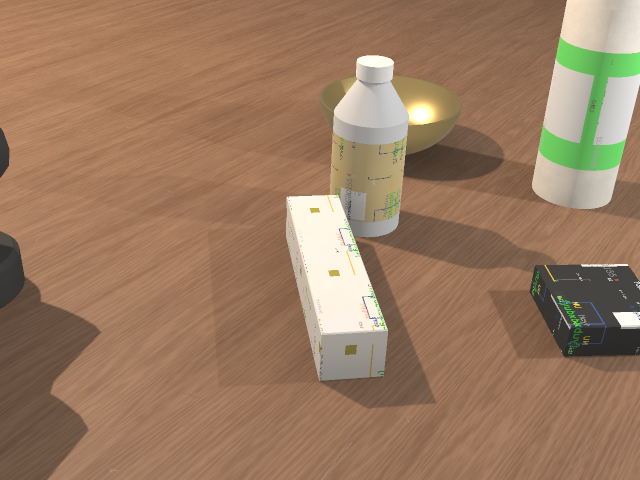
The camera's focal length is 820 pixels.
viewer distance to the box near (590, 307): 58.2 cm
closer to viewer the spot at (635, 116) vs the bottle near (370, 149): the bottle near (370, 149)
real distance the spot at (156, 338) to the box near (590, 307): 30.9 cm
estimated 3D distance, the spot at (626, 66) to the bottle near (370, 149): 23.6 cm
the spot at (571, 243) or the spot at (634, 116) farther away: the spot at (634, 116)
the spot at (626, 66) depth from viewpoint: 69.9 cm
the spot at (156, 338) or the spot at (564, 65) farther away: the spot at (564, 65)
